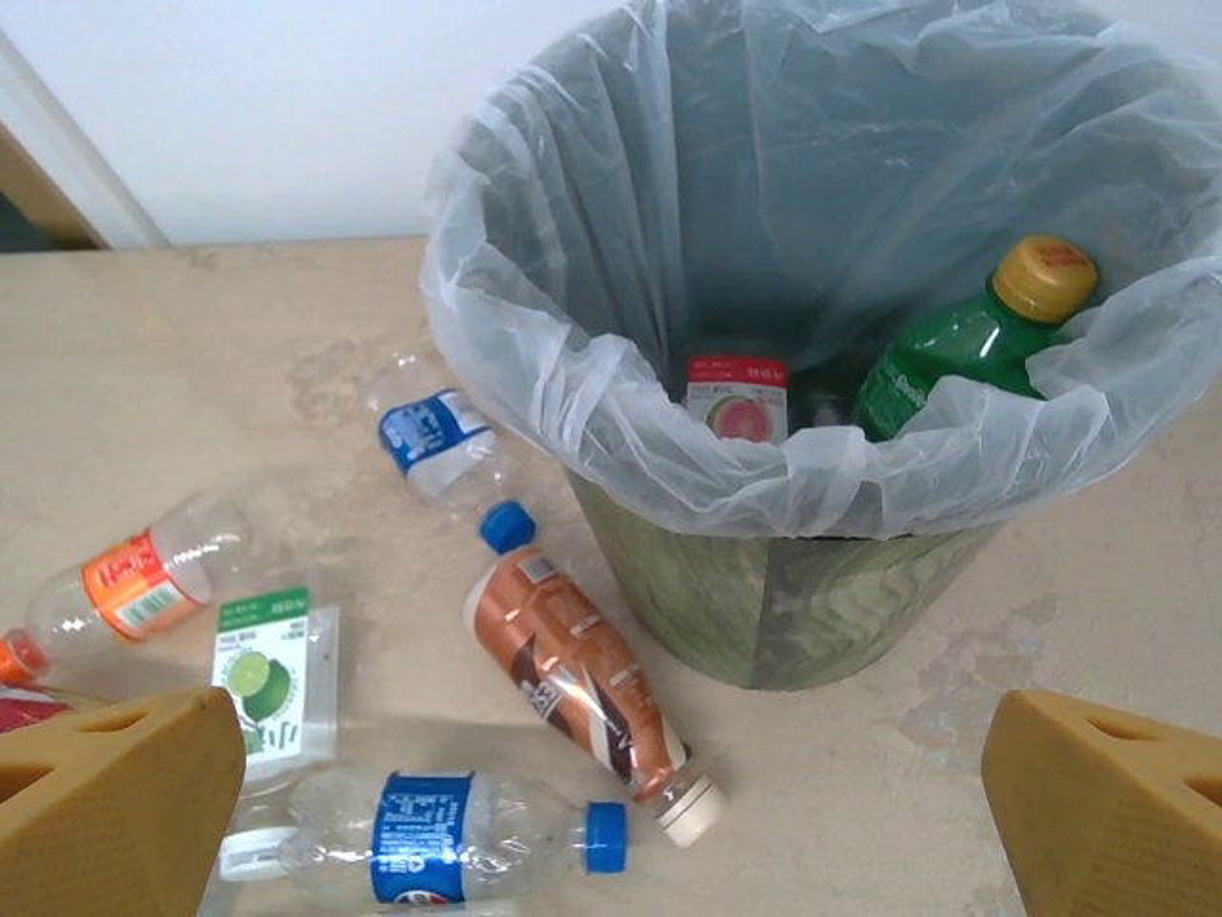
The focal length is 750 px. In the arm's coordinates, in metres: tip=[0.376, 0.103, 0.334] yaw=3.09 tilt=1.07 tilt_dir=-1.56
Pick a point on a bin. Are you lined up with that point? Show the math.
Bin: at (764, 612)
Going straight down, the gripper lands at: (690, 903)
Offset right in the picture ≈ 0.037 m
Offset up in the picture ≈ 0.084 m
Picture right, in the arm's axes = (cos(yaw), sin(yaw)) = (cos(3.09), sin(3.09)) = (-0.999, 0.052)
Picture up, in the arm's axes = (-sin(yaw), cos(yaw)) = (-0.052, -0.999)
Move = offset right × picture right + offset up × picture up = 0.037 × (-0.999, 0.052) + 0.084 × (-0.052, -0.999) = (-0.041, -0.082) m
Target = tip + move = (0.376, 0.103) + (-0.041, -0.082) = (0.335, 0.021) m
Length of the move = √((-0.041)² + (-0.082)²) = 0.092 m
Lined up (within 0.02 m)? 0.092 ≥ 0.02, so no
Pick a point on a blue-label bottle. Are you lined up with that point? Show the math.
Blue-label bottle: at (430, 833)
Going straight down, the gripper lands at: (690, 903)
Offset right in the picture ≈ -0.112 m
Offset up in the picture ≈ 0.023 m
Picture right, in the arm's axes = (cos(yaw), sin(yaw)) = (cos(3.09), sin(3.09)) = (-0.999, 0.052)
Picture up, in the arm's axes = (-sin(yaw), cos(yaw)) = (-0.052, -0.999)
Move = offset right × picture right + offset up × picture up = -0.112 × (-0.999, 0.052) + 0.023 × (-0.052, -0.999) = (0.111, -0.029) m
Target = tip + move = (0.376, 0.103) + (0.111, -0.029) = (0.487, 0.074) m
Length of the move = √(0.111² + (-0.029)²) = 0.115 m
Lined up (within 0.02 m)? 0.115 ≥ 0.02, so no
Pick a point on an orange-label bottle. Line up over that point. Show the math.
Orange-label bottle: at (134, 585)
Going straight down, the gripper lands at: (690, 903)
Offset right in the picture ≈ -0.302 m
Offset up in the picture ≈ 0.150 m
Picture right, in the arm's axes = (cos(yaw), sin(yaw)) = (cos(3.09), sin(3.09)) = (-0.999, 0.052)
Picture up, in the arm's axes = (-sin(yaw), cos(yaw)) = (-0.052, -0.999)
Move = offset right × picture right + offset up × picture up = -0.302 × (-0.999, 0.052) + 0.150 × (-0.052, -0.999) = (0.294, -0.166) m
Target = tip + move = (0.376, 0.103) + (0.294, -0.166) = (0.670, -0.063) m
Length of the move = √(0.294² + (-0.166)²) = 0.338 m
Lined up already (within 0.02 m)? 0.338 ≥ 0.02, so no
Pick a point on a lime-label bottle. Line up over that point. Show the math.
Lime-label bottle: at (260, 679)
Going straight down, the gripper lands at: (690, 903)
Offset right in the picture ≈ -0.220 m
Offset up in the picture ≈ 0.100 m
Picture right, in the arm's axes = (cos(yaw), sin(yaw)) = (cos(3.09), sin(3.09)) = (-0.999, 0.052)
Picture up, in the arm's axes = (-sin(yaw), cos(yaw)) = (-0.052, -0.999)
Move = offset right × picture right + offset up × picture up = -0.220 × (-0.999, 0.052) + 0.100 × (-0.052, -0.999) = (0.215, -0.111) m
Target = tip + move = (0.376, 0.103) + (0.215, -0.111) = (0.591, -0.008) m
Length of the move = √(0.215² + (-0.111)²) = 0.242 m
Lined up already (within 0.02 m)? 0.242 ≥ 0.02, so no
